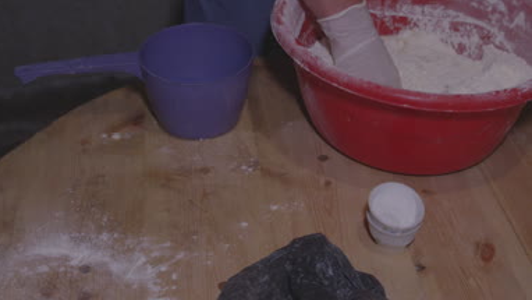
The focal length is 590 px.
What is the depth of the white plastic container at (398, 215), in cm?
85.1
